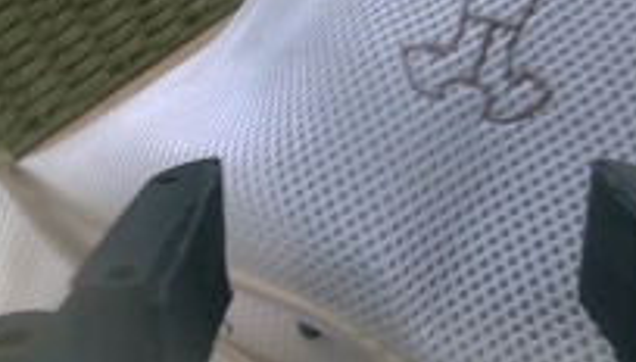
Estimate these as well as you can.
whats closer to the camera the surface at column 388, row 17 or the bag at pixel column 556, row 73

It looks like the bag at pixel column 556, row 73 is nearer.

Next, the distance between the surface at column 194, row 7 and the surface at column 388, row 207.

They're about 24.9 cm apart.

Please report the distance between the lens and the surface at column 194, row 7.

I'd say 39.3 cm.

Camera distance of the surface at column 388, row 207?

It's 18.7 cm away.

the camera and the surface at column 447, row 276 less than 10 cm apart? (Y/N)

N

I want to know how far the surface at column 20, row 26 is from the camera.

Roughly 31.3 cm from the viewpoint.

